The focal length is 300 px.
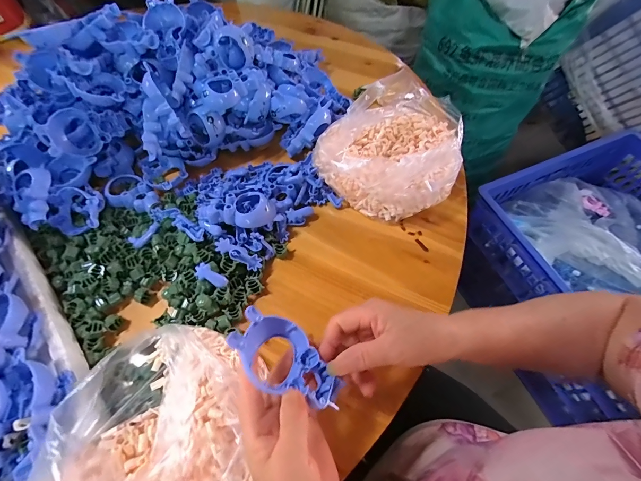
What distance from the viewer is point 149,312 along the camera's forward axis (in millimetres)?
370

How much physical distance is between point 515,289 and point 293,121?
2.698ft

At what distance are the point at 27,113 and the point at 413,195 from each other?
0.54 meters

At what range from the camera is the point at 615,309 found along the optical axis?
29.6 centimetres

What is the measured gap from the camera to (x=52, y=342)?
1.004 ft

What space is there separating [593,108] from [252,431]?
148.5cm

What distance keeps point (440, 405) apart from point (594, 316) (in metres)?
0.26

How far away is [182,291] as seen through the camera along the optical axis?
359 millimetres

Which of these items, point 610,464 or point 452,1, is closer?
point 610,464

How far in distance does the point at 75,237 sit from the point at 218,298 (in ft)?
0.72

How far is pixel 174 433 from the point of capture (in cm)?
25.7

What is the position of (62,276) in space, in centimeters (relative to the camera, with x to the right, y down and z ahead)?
(-32.6, 4.5, 38.4)

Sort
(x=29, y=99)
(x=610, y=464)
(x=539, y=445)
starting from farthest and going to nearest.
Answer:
1. (x=29, y=99)
2. (x=539, y=445)
3. (x=610, y=464)

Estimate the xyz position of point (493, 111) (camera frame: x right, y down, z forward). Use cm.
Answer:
(53.0, -39.5, 93.0)

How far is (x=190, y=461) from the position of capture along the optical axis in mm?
246

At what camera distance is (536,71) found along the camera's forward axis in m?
0.82

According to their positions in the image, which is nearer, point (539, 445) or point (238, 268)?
point (539, 445)

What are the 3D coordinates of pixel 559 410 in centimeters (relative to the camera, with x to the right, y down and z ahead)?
(69.9, 49.8, 88.9)

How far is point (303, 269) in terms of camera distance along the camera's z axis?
0.39m

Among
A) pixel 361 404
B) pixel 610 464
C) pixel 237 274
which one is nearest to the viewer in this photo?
pixel 610 464

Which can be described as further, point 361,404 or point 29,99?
point 29,99

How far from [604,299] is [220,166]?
52.4cm

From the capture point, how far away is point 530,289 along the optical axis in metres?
0.83
